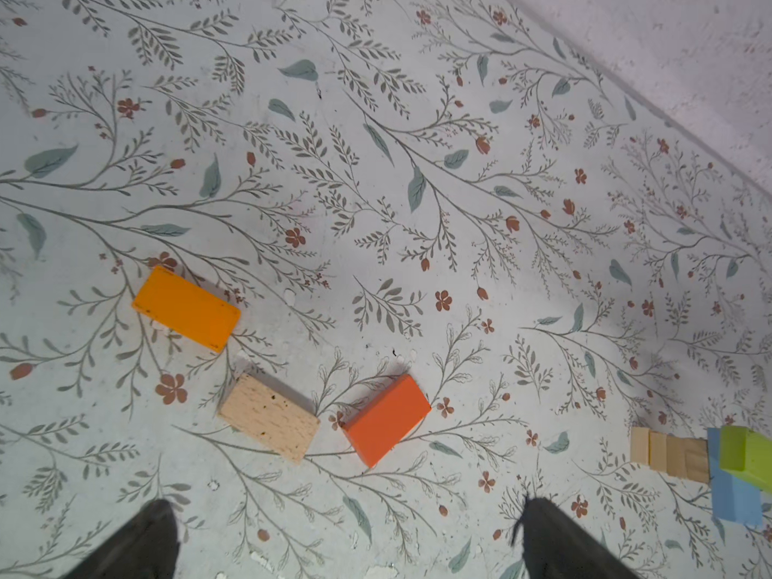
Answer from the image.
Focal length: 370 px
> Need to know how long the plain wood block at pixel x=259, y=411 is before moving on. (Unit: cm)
5.8
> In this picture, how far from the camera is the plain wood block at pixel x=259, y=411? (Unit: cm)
23.1
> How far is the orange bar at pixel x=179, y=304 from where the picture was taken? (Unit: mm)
229
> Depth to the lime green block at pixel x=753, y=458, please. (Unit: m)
0.251
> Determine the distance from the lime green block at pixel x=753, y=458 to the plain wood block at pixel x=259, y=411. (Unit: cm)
33.4
